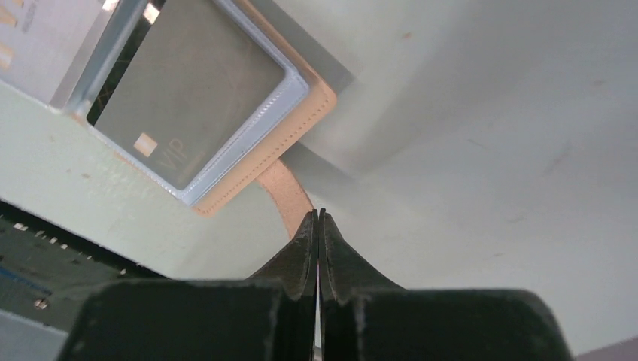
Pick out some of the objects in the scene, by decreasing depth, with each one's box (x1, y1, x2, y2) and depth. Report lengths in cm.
gray VIP card: [87, 0, 308, 205]; 13.0 cm
tan leather card wallet: [194, 0, 336, 216]; 13.0 cm

